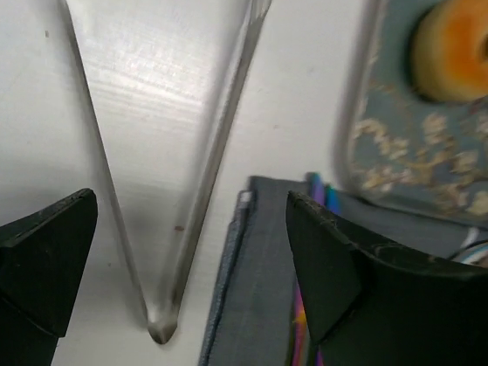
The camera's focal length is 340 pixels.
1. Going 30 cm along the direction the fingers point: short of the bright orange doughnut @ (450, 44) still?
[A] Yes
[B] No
[B] No
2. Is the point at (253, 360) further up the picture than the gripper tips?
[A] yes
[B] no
[B] no
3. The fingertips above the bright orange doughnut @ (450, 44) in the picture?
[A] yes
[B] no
[B] no
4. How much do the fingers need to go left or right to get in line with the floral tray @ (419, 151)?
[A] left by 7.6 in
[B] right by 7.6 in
[B] right by 7.6 in
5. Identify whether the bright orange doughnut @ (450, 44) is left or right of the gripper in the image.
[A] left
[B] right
[B] right
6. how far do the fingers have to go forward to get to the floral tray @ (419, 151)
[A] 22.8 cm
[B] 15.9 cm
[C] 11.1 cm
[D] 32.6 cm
[C] 11.1 cm
